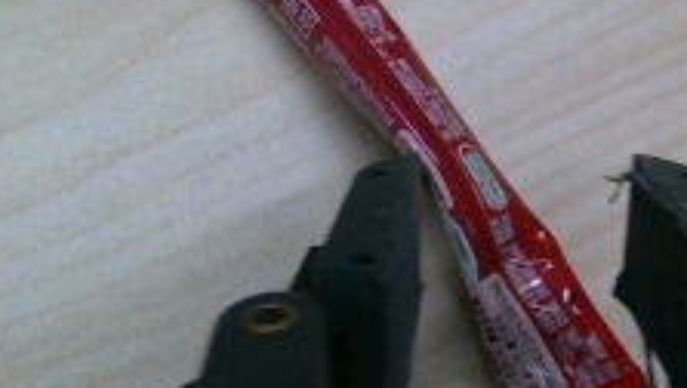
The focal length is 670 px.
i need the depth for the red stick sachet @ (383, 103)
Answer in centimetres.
~12.4 cm
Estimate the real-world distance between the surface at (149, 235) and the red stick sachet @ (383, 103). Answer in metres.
~0.049 m
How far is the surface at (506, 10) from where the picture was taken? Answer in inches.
~5.8 in
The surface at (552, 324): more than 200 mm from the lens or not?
no
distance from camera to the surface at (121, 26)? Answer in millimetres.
~144 mm
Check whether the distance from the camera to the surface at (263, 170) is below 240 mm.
yes
